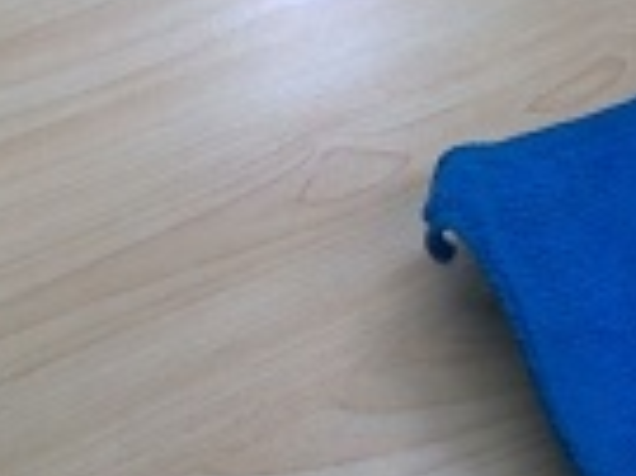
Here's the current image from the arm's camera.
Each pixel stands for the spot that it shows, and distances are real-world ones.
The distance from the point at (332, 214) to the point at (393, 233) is 1.5 cm.
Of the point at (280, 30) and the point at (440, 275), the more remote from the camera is the point at (280, 30).
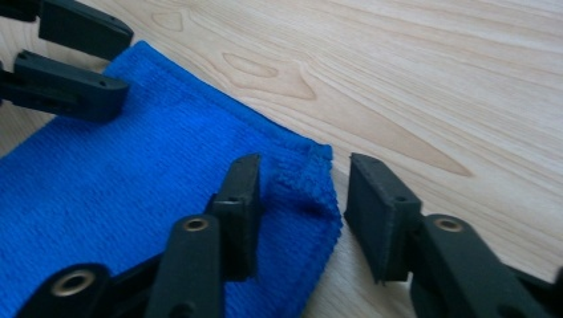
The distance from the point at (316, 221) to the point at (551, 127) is 10.6 cm.
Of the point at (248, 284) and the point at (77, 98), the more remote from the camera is the point at (77, 98).
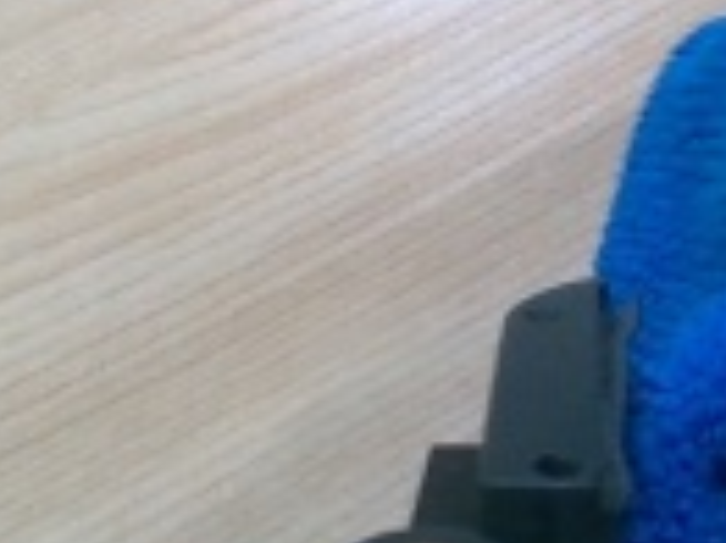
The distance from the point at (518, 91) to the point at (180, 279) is 5.4 cm.
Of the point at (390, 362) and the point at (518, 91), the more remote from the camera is the point at (518, 91).
